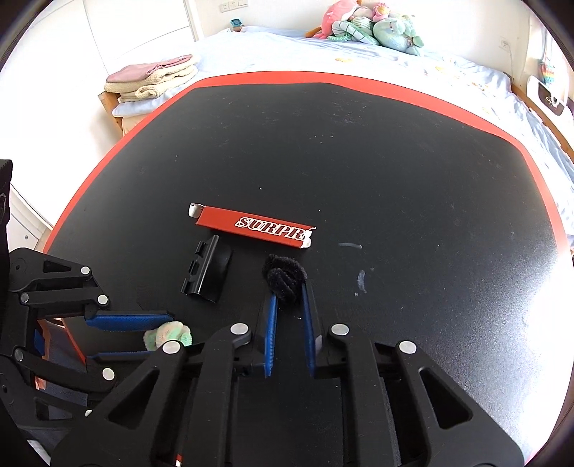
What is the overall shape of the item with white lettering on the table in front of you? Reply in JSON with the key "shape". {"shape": "long, narrow rectangle"}
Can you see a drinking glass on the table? No, there isn't one.
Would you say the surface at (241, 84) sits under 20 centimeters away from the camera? nope
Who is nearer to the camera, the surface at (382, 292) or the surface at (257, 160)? surface at (382, 292)
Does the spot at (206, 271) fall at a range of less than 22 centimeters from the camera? yep
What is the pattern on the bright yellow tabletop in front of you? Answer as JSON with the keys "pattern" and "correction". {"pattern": null, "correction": "The tabletop isn't yellow; it is plain black with a red edge."}
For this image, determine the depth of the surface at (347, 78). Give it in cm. 29.9
